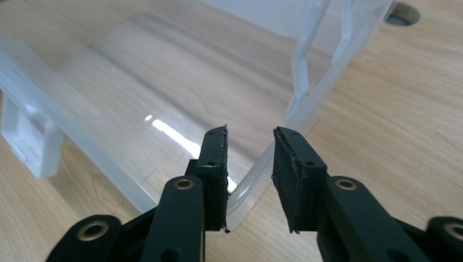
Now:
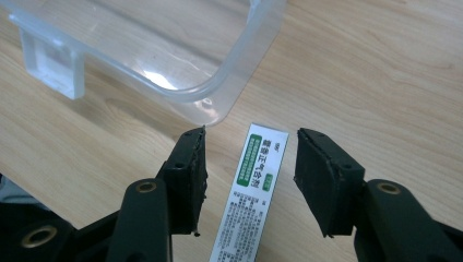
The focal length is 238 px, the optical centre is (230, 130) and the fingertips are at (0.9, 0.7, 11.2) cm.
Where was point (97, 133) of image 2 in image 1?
[68, 219]
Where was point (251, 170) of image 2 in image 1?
out of view
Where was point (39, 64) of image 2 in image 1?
[21, 128]
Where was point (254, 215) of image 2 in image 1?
out of view
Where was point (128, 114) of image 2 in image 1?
[114, 199]
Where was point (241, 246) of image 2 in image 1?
out of view
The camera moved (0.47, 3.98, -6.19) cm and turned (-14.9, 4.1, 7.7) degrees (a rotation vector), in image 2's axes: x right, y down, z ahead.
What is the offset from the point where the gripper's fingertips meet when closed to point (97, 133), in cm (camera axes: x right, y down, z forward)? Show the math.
Same point in image 1: (68, 219)
Lens distortion: small
Corrected for the turn = (68, 219) rotated by (14.9, -4.1, -7.7) degrees = (64, 177)
Parallax in y = 177 − 133 = 44 px
Pixels from centre = 177 − 130 = 47 px
Depth = (focal length × move down − pixels from centre × move ahead) / parallax = (238 × 3.98 − 47 × (-6.19)) / 44 = (947.24 − (-290.93)) / 44 = 1238.17 / 44 = 28.1 cm
Right of the camera ≈ -15.8 cm
Down from the camera ≈ 0.3 cm
From the fingertips = (right, down, depth) − fingertips = (-15.8, 0.3, 28.1) − (0.9, 0.7, 11.2) = (-16.7, -0.4, 16.9) cm
Between the fingers? no
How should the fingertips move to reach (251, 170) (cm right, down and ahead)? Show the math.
Same point in image 1: out of view, so can't triangulate
Depth by eye ≈ 15.9 cm
Right of the camera = (x − centre x) × depth / focal length = (251 − 230) × 15.9 / 238 = 1.4 cm
Down from the camera = (y − centre y) × depth / focal length = (170 − 130) × 15.9 / 238 = 2.7 cm
From the fingertips = (right, down, depth) − fingertips = (1.4, 2.7, 15.9) − (0.9, 0.7, 11.2) = (0.5, 2.0, 4.7) cm
Between the fingers? no
